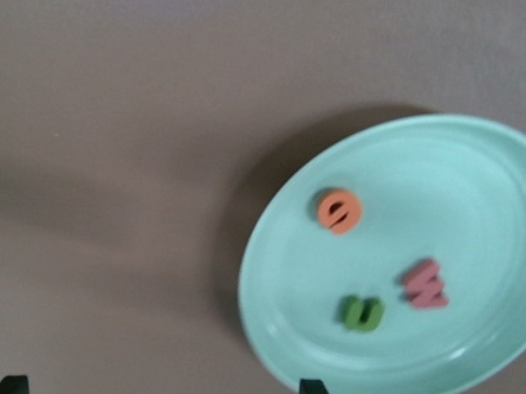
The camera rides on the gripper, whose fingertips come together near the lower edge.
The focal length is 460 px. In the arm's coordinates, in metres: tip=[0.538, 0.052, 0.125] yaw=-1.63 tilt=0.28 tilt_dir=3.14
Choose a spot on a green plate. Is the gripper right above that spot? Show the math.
Green plate: at (479, 363)
Spot straight below the gripper: (174, 238)
Gap right in the image: about 0.199 m
Gap up in the image: about -0.086 m
Image right, in the arm's axes = (cos(yaw), sin(yaw)) = (cos(-1.63), sin(-1.63)) = (-0.059, -0.998)
Image up, in the arm's axes = (-sin(yaw), cos(yaw)) = (0.998, -0.059)
Move = gap right * image right + gap up * image up = 0.199 * (-0.059, -0.998) + (-0.086) * (0.998, -0.059) = (-0.098, -0.194) m
New position = tip + move = (0.538, 0.052) + (-0.098, -0.194) = (0.440, -0.142) m
Length of the move = sqrt((-0.098)^2 + (-0.194)^2) = 0.217 m
Lined up (within 0.02 m)? 0.217 >= 0.02, so no
